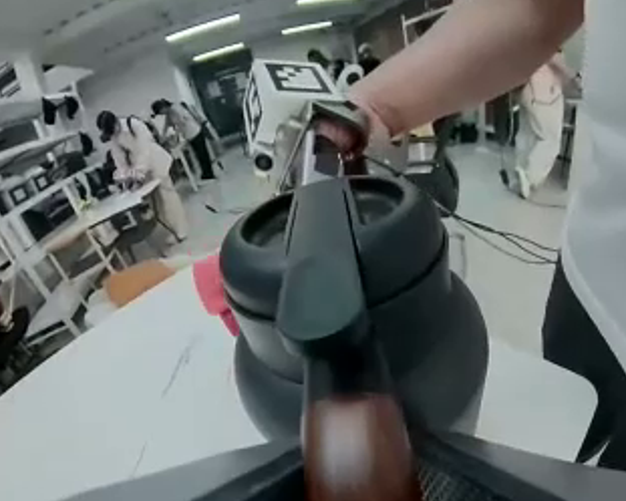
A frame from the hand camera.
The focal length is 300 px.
Report the depth value at the spot at pixel <399, 489>. Measure in cm.
Answer: 6.3 centimeters
I want to know how far the spot at pixel <570, 399> is from the spot at pixel <399, 489>. Measure in cm.
Answer: 25.1 centimeters
Can you tell how far the spot at pixel <522, 385> is from the camera, in cm?
Answer: 22.2 centimeters
Range to the spot at pixel <482, 429>, in cm?
Answer: 20.5 centimeters
